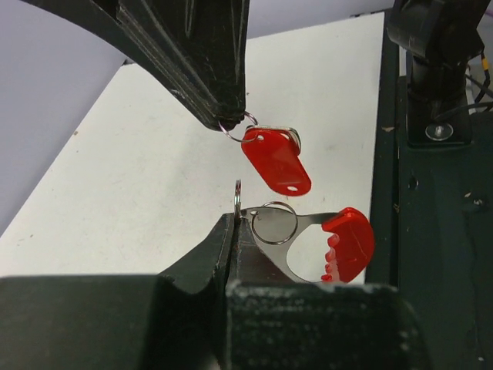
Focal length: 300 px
Q: Is the key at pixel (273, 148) to the left or right of the red grip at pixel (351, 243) in the image?
A: left
Q: Vertical direction only, in the image: which way is the red grip from the key, up or down?
A: down
Q: Quick one: the key narrower than 0.87 cm? Write 1 for yes and 0 for no.
A: 0
